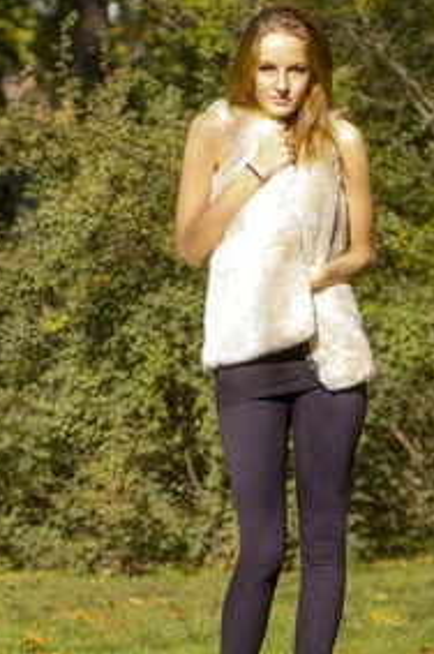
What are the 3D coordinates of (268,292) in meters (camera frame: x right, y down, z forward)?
(0.13, -0.09, 5.47)

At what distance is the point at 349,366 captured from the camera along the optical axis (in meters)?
5.50

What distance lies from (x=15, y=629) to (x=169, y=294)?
2776 mm

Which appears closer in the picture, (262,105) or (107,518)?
(262,105)

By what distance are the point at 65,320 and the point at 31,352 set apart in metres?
0.31

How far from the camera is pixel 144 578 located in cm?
1110

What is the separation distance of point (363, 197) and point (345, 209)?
0.19ft

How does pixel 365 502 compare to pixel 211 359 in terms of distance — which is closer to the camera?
pixel 211 359

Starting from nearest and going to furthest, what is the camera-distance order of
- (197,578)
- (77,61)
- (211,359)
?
(211,359), (197,578), (77,61)

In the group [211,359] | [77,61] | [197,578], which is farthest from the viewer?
[77,61]

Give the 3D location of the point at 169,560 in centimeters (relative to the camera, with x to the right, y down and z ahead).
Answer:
(-26, 128, 1159)

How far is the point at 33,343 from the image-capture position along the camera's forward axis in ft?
36.9

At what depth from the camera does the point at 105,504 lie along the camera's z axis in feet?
36.6

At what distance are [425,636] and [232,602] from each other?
3.32 meters

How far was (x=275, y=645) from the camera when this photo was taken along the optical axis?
340 inches

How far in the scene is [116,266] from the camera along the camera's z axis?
11.3 meters

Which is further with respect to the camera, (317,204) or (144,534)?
(144,534)

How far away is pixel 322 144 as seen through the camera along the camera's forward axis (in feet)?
18.3

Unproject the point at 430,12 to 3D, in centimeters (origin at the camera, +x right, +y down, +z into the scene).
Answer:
(144, -212, 1429)

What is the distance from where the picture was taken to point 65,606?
985 centimetres

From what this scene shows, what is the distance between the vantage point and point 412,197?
12684 millimetres

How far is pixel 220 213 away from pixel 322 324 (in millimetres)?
395

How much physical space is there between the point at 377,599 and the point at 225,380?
4.83 m
